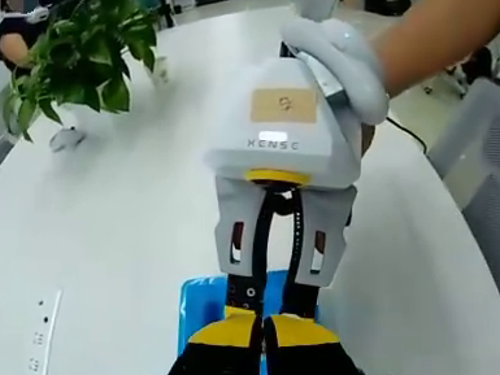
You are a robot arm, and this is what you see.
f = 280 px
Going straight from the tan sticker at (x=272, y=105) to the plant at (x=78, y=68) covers 50 centimetres.
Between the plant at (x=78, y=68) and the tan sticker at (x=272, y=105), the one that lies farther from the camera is the plant.
